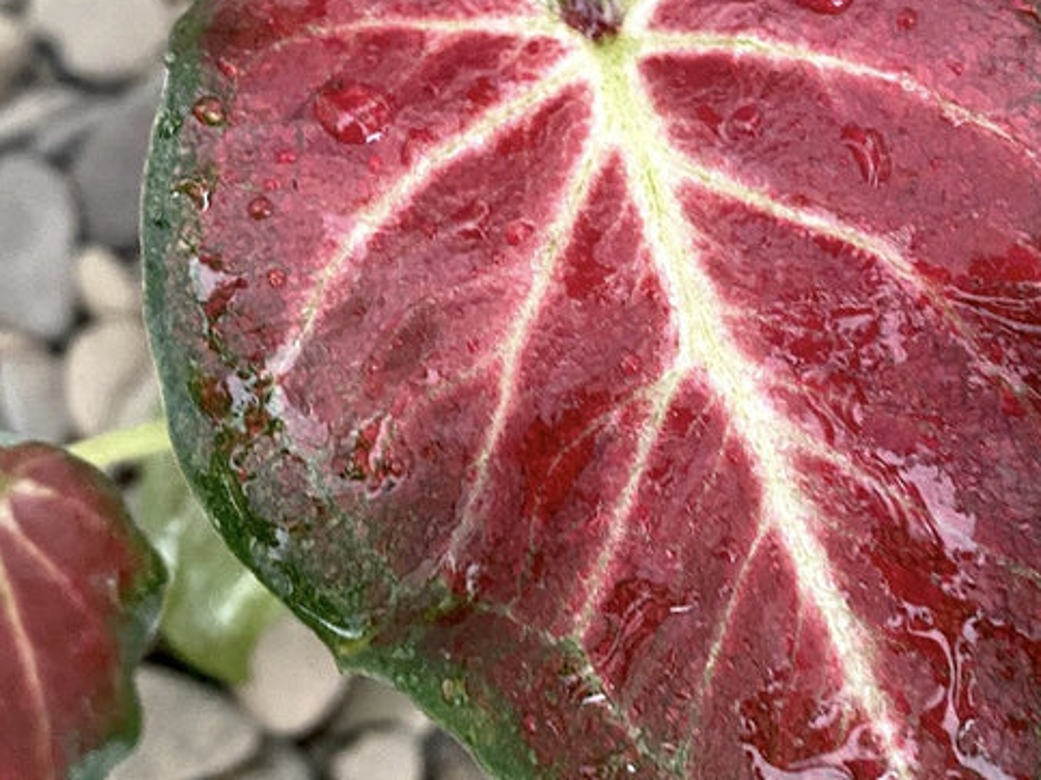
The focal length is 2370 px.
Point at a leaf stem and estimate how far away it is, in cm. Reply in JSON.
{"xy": [123, 444], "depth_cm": 32.5}
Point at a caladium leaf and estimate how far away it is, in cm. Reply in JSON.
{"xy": [695, 332], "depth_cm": 26.8}
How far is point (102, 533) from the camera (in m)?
0.303
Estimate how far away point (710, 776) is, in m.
0.259
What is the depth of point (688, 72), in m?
0.277
